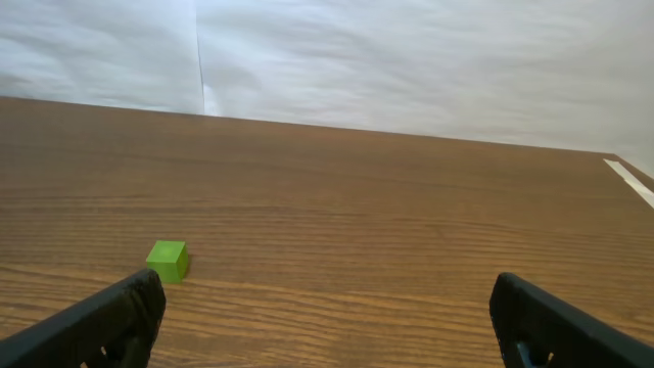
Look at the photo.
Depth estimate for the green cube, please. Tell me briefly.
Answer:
The depth at the green cube is 297 mm.
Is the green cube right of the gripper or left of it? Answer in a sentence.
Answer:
Horizontally, the green cube is offset from the gripper to the left.
